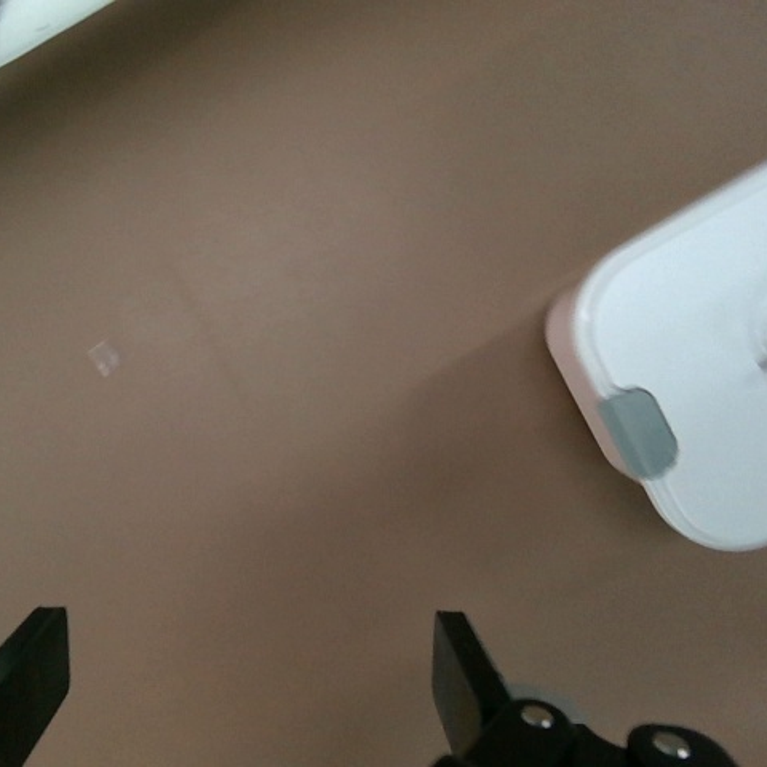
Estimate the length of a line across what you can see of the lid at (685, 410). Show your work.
True size ≈ 22.5 cm
Opposite edges: (685, 211), (685, 532)
Apparent size = 532 − 211 = 321 px
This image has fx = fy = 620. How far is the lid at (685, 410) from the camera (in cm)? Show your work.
Depth = focal length × true size / apparent size = 620 × 22.5 / 321 = 43.5 cm
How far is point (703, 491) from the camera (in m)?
0.43
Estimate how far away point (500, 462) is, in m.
0.57
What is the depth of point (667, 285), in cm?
41.8
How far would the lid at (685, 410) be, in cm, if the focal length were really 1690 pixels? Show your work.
Depth = focal length × true size / apparent size = 1690 × 22.5 / 321 = 118.5 cm
